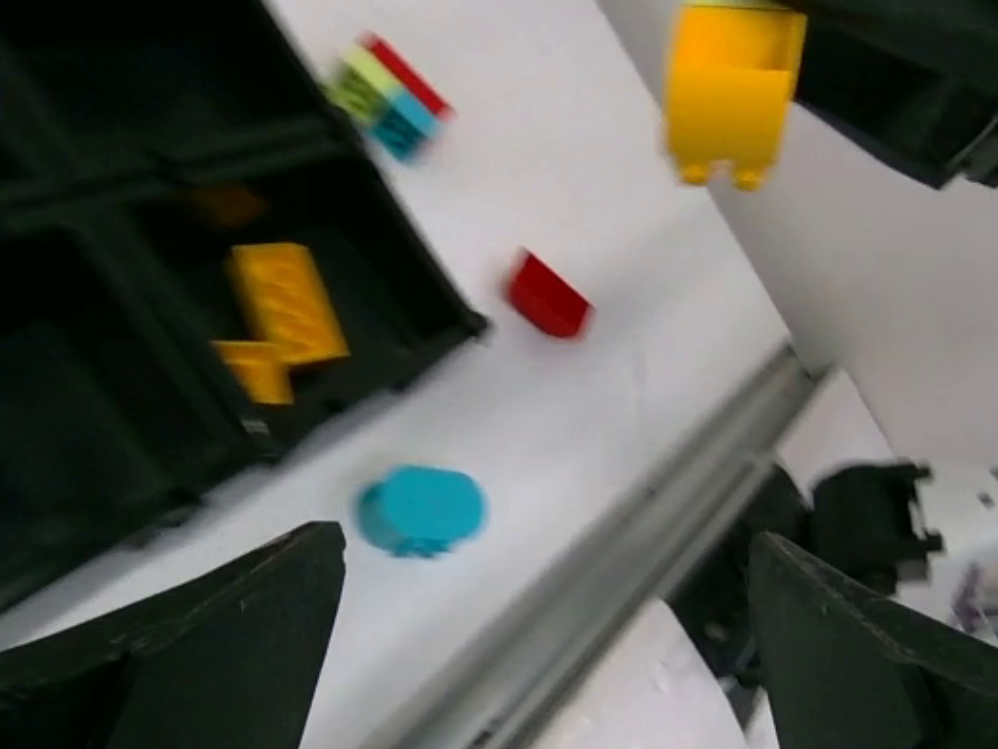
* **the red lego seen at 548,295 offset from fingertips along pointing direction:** 32.5 cm
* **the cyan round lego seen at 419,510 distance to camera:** 38.3 cm
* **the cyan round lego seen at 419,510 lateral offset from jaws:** 7.3 cm left
